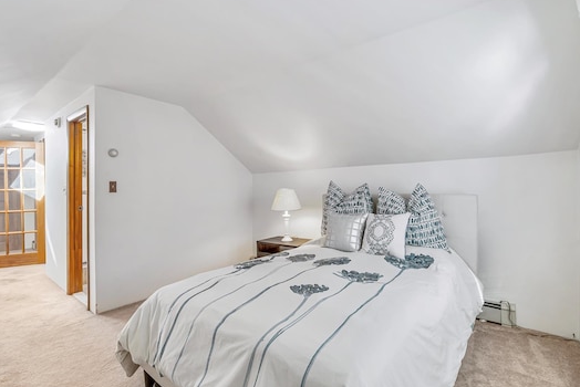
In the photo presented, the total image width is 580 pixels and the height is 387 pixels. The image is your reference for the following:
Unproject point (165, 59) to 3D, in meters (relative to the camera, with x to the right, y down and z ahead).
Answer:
(-0.98, -1.06, 2.31)

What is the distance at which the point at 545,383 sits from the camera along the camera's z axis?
67.7 inches

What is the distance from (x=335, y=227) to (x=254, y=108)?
1527 mm

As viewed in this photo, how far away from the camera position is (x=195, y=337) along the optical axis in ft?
4.28

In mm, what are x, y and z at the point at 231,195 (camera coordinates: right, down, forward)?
(-818, 23, 4134)

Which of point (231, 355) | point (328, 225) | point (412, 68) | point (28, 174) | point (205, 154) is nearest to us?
point (231, 355)

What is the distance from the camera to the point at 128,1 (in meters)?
1.59

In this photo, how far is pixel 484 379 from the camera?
1.77 meters

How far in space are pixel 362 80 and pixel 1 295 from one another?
446 centimetres

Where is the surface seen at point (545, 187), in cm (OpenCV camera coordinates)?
(209, -5, 232)

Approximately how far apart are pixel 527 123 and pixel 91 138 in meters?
3.81

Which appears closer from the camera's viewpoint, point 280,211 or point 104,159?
point 104,159

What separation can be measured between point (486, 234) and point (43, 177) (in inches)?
236

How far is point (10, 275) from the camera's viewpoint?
4129 millimetres

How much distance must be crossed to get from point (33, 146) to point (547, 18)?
20.8ft

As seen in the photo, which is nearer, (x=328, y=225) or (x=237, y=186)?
(x=328, y=225)

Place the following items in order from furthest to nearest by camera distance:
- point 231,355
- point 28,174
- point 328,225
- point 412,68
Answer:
point 28,174
point 328,225
point 412,68
point 231,355

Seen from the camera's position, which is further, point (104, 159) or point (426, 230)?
point (104, 159)

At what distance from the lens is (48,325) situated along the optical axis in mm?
2615

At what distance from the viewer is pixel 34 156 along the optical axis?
15.8ft

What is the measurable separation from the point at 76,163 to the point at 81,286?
1.44 meters

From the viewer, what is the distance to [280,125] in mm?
3195

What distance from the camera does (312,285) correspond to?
5.28 feet
